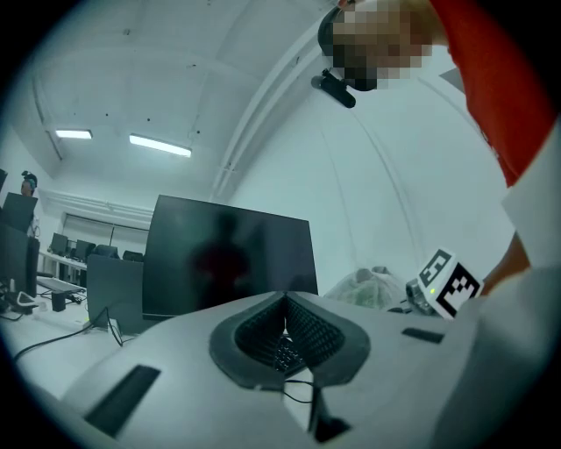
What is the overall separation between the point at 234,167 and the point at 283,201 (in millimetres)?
1867

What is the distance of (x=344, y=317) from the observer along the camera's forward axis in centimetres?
6.2

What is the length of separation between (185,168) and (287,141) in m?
2.88

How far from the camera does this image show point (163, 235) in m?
0.31

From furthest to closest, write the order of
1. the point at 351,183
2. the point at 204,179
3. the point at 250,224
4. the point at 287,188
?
the point at 204,179
the point at 287,188
the point at 351,183
the point at 250,224

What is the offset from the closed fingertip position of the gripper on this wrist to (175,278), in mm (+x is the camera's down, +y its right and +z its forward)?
(98, -300, 184)

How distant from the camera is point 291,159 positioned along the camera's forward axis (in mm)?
1285

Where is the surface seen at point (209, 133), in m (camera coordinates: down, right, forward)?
(-1.847, -1.457, 2.206)

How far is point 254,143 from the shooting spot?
231.1 cm

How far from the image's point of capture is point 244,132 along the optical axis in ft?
6.02

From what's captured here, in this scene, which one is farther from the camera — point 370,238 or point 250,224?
point 370,238

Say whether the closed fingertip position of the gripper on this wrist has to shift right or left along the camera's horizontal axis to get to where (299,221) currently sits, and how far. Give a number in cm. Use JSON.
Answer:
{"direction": "right", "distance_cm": 7.8}

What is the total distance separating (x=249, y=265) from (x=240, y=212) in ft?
0.63

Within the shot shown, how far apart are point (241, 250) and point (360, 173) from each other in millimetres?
740

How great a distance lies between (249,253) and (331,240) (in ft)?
1.75

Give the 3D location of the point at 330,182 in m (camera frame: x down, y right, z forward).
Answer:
(-0.277, 0.336, 0.840)

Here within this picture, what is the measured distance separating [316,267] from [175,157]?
11.918 ft

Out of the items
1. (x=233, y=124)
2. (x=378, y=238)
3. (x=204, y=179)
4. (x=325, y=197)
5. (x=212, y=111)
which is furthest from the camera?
(x=204, y=179)

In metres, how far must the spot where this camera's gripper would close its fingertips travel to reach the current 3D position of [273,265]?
0.38

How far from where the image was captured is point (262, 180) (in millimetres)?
1806

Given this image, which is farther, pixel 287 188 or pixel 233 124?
pixel 233 124

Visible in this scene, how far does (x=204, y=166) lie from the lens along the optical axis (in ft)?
9.47

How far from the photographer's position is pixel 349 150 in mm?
740

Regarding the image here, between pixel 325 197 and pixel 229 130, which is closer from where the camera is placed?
pixel 325 197

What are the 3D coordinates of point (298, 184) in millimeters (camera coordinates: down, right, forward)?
(-345, 152, 1128)

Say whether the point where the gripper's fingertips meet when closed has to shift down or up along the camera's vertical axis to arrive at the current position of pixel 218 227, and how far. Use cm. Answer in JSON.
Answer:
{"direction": "up", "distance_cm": 4.1}

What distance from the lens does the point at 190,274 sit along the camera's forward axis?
321 millimetres
